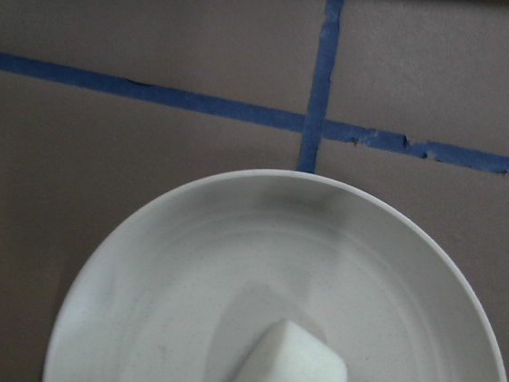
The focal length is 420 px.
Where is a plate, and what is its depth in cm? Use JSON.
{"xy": [240, 252], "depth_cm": 21.2}
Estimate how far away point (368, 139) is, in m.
0.222
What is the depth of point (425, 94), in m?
0.225
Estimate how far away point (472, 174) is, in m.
0.217
